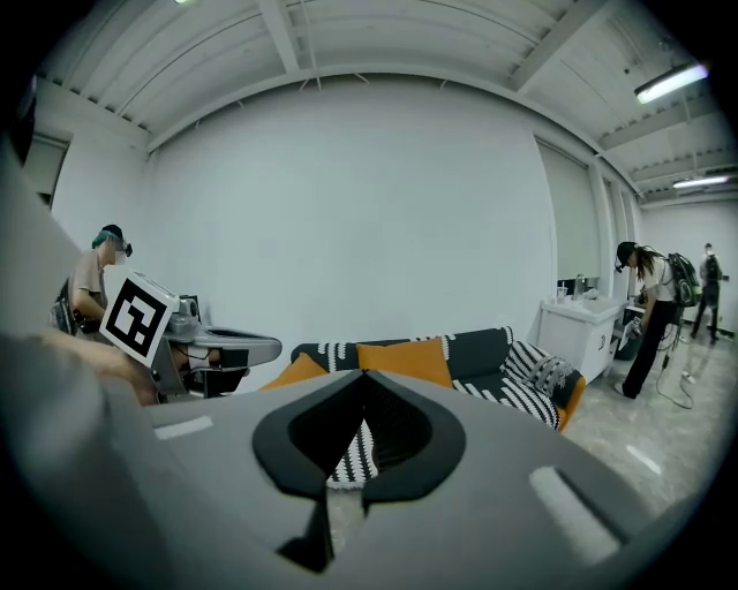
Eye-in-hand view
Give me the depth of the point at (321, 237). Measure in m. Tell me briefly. The point at (321, 237) sits 1.057 m from the camera.
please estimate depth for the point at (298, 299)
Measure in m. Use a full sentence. In camera coordinates, the point at (298, 299) has a depth of 1.098 m.
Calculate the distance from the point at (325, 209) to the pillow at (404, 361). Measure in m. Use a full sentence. The distance of the point at (325, 209) from the pillow at (404, 361) is about 1.046 m.
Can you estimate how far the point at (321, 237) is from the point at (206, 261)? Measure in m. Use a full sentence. Measured in 3D, the distance from the point at (206, 261) to the point at (321, 237) is 0.965 m.
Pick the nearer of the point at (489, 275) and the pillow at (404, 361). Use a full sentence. In the depth comparison of the point at (489, 275) and the pillow at (404, 361), the closer one is the pillow at (404, 361).
